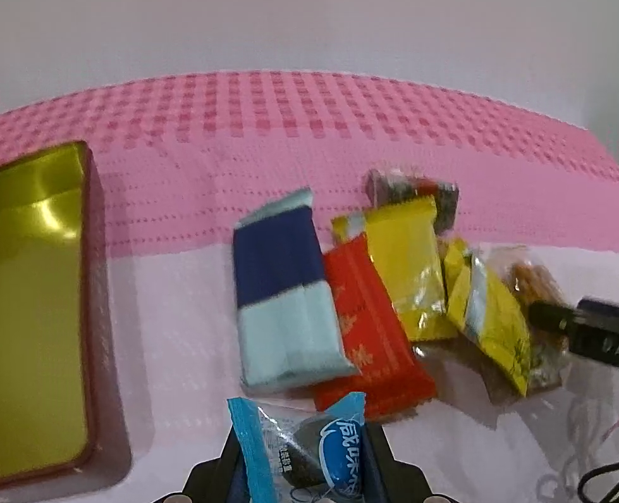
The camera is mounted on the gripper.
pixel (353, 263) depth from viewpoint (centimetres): 23
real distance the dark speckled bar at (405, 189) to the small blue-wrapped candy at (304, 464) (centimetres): 21
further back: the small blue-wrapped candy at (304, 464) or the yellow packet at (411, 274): yellow packet
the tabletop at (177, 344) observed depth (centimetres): 21
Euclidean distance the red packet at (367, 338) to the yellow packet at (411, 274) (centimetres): 5
